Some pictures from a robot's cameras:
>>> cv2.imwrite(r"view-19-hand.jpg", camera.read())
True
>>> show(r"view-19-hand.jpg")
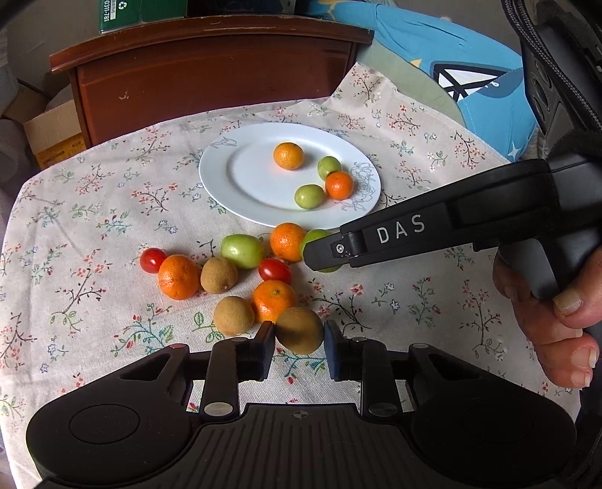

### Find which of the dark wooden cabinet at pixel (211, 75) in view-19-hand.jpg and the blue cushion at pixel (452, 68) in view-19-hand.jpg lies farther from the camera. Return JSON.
{"value": "dark wooden cabinet"}

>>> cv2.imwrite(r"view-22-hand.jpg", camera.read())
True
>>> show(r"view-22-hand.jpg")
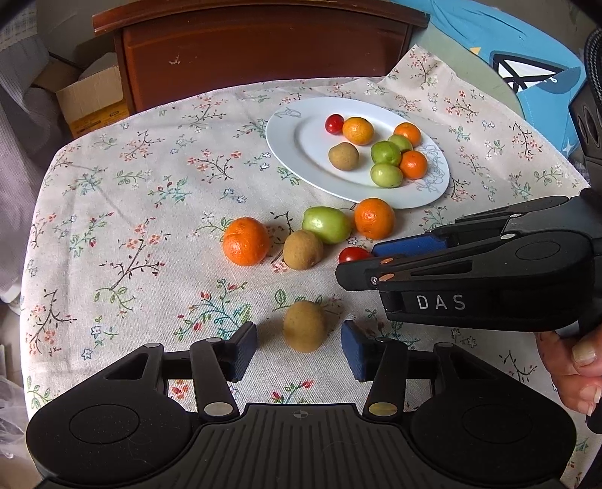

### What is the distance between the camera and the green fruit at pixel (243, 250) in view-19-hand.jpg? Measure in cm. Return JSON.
{"value_cm": 21}

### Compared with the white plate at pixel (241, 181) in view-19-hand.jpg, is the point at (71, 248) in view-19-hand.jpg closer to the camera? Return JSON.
{"value": true}

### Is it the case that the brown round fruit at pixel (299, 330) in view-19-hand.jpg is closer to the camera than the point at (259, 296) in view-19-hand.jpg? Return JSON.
{"value": true}

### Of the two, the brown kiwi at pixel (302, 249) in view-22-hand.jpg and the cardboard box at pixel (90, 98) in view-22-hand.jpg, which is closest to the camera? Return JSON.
{"value": "brown kiwi"}

